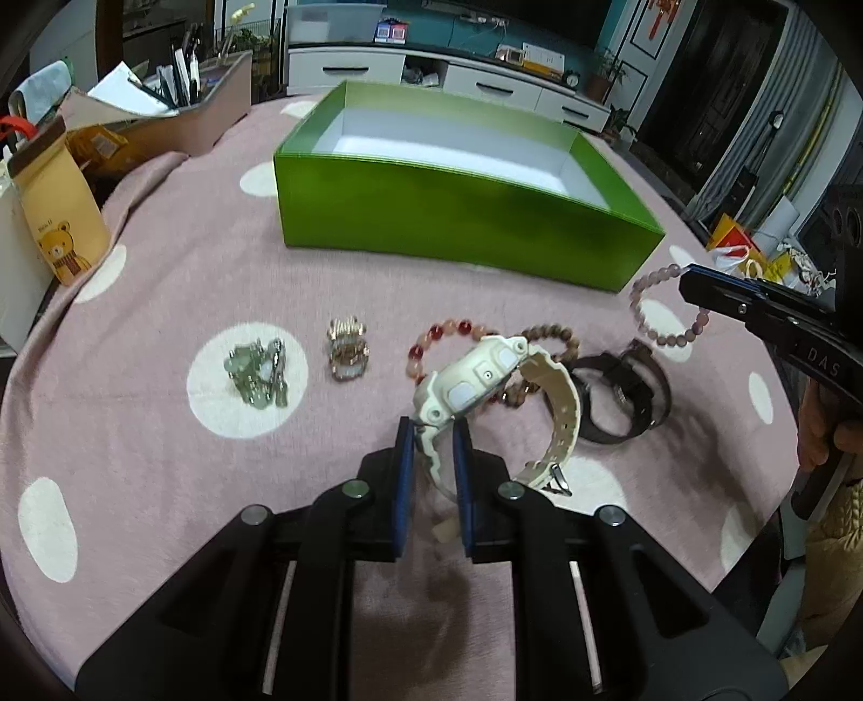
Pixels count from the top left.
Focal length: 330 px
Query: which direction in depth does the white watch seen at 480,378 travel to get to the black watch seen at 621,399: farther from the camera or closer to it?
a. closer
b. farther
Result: b
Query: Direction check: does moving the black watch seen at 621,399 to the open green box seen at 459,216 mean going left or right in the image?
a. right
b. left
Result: b
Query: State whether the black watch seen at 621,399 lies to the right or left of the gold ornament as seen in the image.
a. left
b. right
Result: b
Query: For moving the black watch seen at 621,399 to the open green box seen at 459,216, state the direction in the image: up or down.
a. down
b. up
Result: b
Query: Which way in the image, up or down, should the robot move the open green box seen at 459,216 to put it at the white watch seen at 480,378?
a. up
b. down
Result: b
